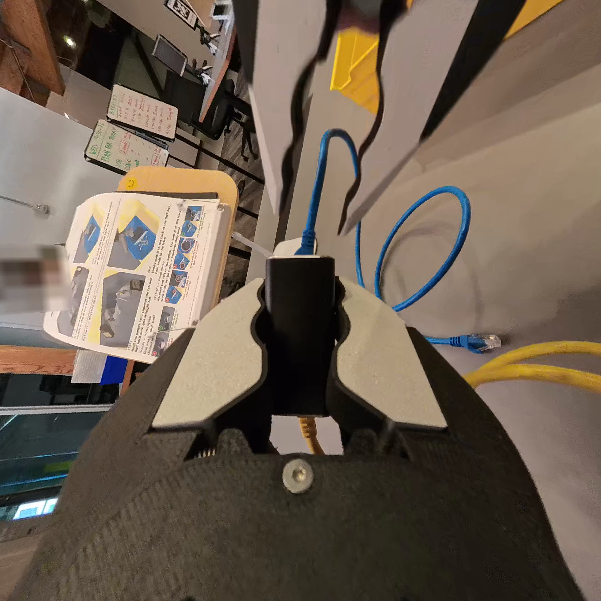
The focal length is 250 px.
- pixel 3,450 camera distance: 129.5 inches
- pixel 309,194 z-depth: 21.0 inches
- Distance (pixel 35,435, pixel 326,88): 202.7 inches
- farther from viewpoint pixel 326,88 vs pixel 263,155: pixel 326,88
- distance between pixel 263,155 and pixel 309,194: 17.0 inches
